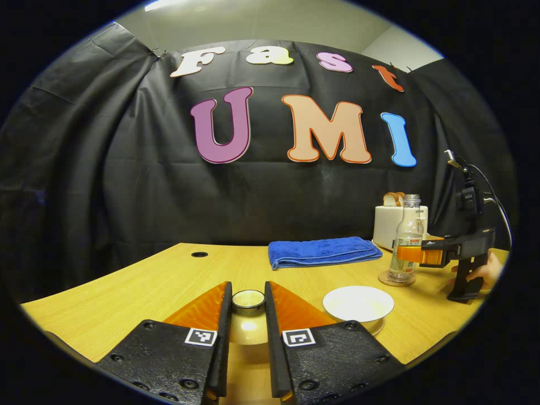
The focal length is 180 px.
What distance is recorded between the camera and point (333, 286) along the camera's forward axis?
12.21 inches

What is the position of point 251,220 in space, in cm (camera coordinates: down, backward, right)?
(7.6, -64.8, -6.6)

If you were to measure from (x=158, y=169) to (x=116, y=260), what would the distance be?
432mm

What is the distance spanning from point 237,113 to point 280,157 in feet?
0.765

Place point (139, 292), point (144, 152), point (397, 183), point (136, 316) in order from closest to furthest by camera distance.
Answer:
point (136, 316) → point (139, 292) → point (144, 152) → point (397, 183)

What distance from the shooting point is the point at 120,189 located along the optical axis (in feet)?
1.533

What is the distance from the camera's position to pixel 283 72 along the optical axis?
60.6 centimetres

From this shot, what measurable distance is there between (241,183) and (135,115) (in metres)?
0.566

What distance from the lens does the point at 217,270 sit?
0.393 metres

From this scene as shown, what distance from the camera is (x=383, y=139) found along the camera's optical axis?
606 mm

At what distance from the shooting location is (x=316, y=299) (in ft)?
0.858

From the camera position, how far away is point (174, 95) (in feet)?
1.993

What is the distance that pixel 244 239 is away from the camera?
65.6cm

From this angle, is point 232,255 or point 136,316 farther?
point 232,255

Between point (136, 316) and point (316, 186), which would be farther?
point (316, 186)

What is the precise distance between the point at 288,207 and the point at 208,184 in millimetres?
309

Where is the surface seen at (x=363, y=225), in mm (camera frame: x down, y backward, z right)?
(99, -641, 371)

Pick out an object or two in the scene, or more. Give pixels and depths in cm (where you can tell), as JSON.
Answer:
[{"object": "open teacup", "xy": [358, 304]}, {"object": "towel", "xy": [323, 251], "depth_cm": 50.8}, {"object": "bottle", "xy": [407, 239]}, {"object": "teacup lid", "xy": [247, 326]}]
